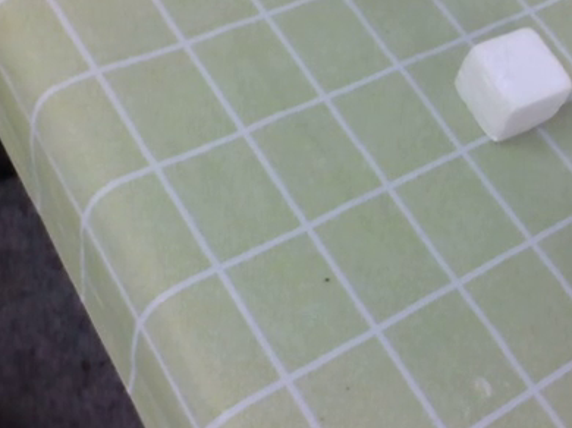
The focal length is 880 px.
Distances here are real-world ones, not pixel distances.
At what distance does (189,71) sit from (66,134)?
0.058m

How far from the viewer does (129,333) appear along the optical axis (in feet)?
1.125

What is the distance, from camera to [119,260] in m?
0.336

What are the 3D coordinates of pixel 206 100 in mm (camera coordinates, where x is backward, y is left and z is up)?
(-368, 33, 47)

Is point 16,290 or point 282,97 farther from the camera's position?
point 16,290

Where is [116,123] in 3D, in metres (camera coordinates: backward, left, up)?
(-0.355, 0.067, 0.036)

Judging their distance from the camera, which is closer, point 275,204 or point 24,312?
point 275,204

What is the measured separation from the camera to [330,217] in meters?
0.353

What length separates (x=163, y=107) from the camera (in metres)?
0.362

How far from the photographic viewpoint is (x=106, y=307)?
1.175ft

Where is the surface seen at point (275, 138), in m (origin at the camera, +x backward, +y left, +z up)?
(-0.366, 0.005, 0.031)

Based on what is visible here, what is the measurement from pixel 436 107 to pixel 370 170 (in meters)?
0.048

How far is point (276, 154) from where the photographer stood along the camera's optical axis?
36.2 centimetres

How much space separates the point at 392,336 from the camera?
0.334 m

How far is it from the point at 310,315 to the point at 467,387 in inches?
2.53

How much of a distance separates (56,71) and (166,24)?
0.170 feet

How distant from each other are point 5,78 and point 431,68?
0.608 feet

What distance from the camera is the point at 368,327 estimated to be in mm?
334

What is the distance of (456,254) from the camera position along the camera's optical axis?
0.356 metres

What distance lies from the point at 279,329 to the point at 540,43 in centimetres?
17.2
